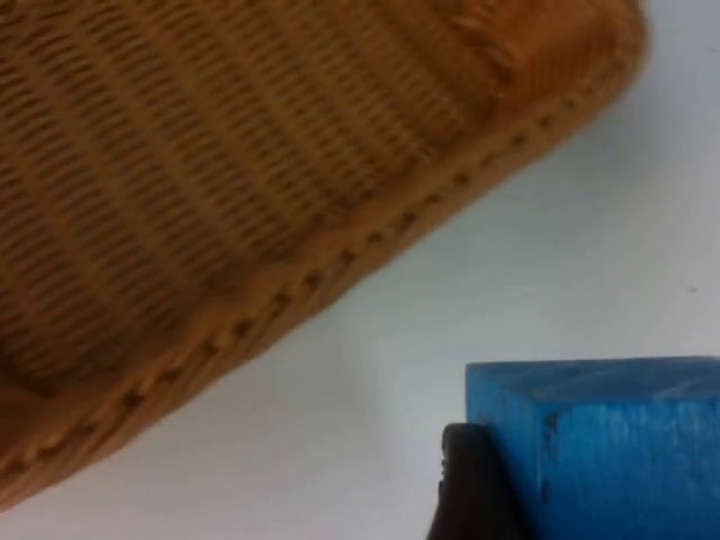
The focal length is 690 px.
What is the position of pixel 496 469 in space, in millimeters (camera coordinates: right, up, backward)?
(18, -26, -96)

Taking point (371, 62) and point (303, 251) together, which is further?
point (371, 62)

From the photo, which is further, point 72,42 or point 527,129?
point 72,42

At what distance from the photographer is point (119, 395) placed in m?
0.193

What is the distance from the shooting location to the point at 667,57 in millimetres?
320

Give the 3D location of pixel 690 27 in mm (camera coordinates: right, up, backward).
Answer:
(152, 119, -325)

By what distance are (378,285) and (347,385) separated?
0.042m

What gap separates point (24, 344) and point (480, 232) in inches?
7.02

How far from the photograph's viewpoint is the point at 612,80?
238 mm

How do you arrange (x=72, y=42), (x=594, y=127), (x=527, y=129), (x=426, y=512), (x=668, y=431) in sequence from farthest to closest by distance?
(x=594, y=127)
(x=72, y=42)
(x=426, y=512)
(x=527, y=129)
(x=668, y=431)

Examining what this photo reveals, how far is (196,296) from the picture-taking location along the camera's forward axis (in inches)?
10.10

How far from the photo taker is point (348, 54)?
289 mm

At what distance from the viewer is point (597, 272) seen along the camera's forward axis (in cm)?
28.8

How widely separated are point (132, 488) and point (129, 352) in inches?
1.91

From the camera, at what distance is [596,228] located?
293mm

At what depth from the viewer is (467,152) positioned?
0.224 meters

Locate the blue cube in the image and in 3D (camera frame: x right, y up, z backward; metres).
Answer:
[596,440], at (0.029, -0.020, -0.088)
